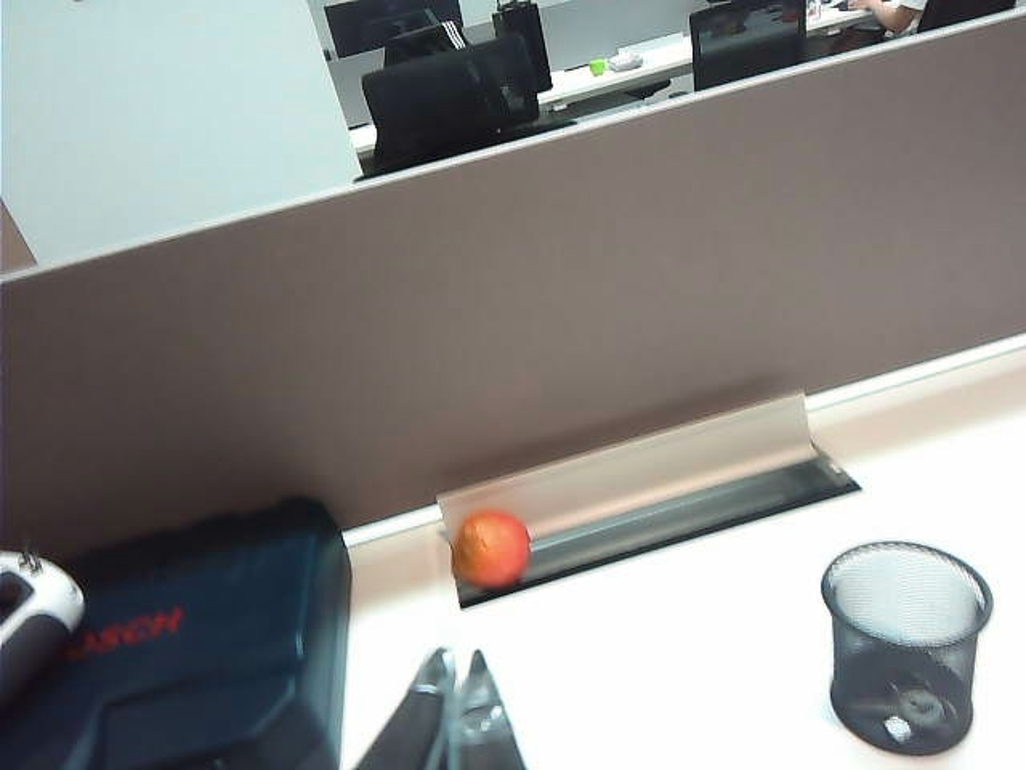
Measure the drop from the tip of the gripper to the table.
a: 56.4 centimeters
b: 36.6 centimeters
b
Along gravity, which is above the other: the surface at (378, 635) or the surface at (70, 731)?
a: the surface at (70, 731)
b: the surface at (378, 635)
a
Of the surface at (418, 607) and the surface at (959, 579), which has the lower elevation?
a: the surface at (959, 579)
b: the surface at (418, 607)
b
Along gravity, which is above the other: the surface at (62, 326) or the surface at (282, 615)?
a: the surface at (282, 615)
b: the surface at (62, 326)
b
